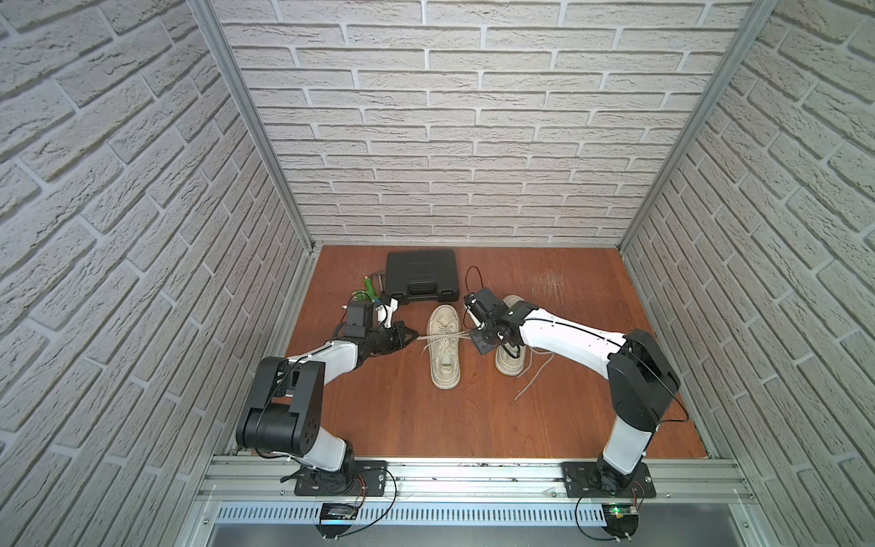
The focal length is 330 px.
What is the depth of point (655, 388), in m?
0.496
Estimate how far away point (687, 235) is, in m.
0.939
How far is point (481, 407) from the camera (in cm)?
86.4
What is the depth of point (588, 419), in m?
0.848
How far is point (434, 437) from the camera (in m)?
0.818
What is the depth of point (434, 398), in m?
0.877
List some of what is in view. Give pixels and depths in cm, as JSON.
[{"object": "aluminium front rail frame", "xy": [700, 503], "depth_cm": 74.1}, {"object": "black plastic tool case", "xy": [430, 273], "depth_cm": 107.8}]
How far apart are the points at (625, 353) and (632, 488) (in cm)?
44.5
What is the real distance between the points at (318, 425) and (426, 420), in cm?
40.0
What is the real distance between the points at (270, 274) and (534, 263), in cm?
87.4
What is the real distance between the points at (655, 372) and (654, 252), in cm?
71.9
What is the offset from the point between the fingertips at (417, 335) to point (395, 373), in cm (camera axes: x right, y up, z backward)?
-6.1, -10.7, -0.1
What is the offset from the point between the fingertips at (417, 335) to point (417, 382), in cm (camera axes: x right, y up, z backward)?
0.2, -12.7, 1.6
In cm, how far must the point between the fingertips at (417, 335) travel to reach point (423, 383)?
13.1
